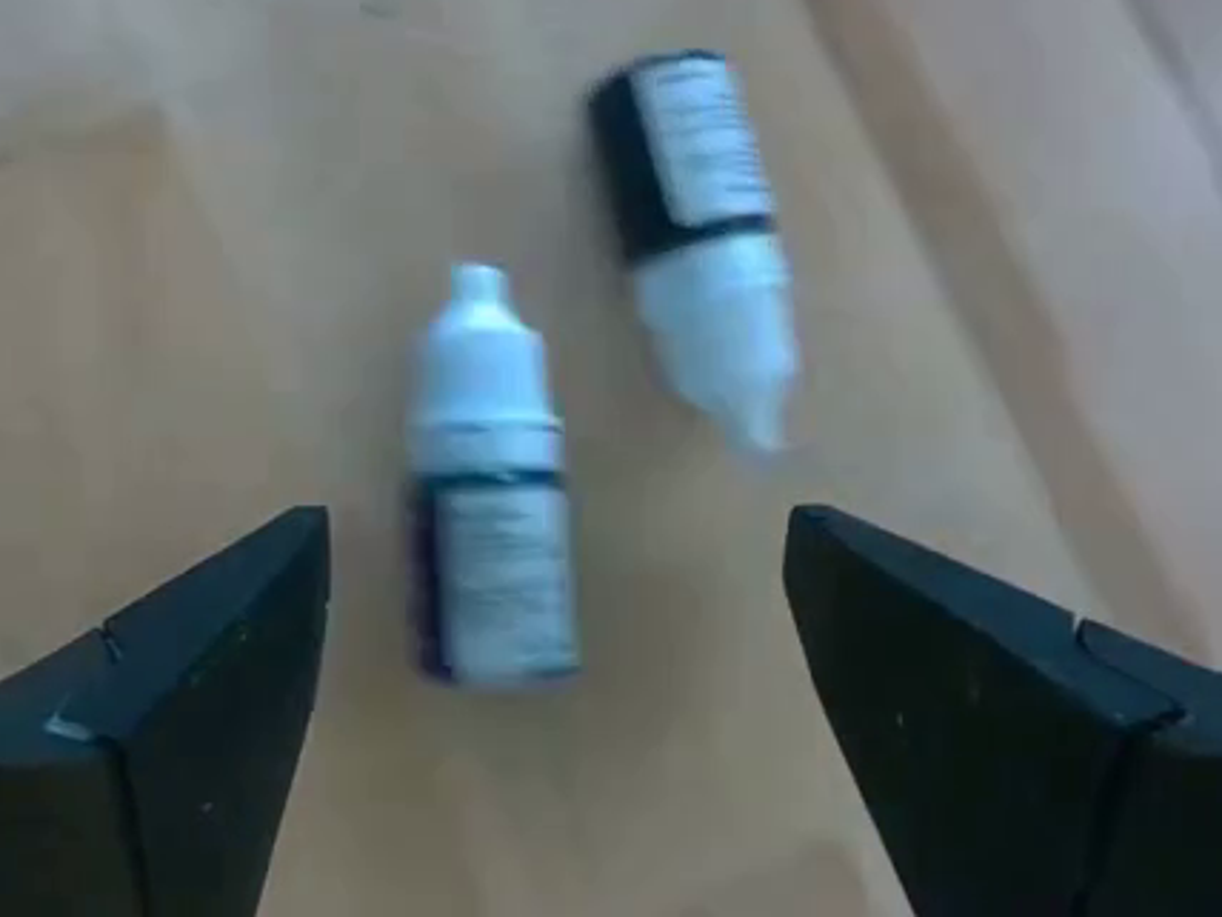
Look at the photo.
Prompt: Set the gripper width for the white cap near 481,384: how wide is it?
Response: 0.6 inches.

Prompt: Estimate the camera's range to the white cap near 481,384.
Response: 4.2 inches.

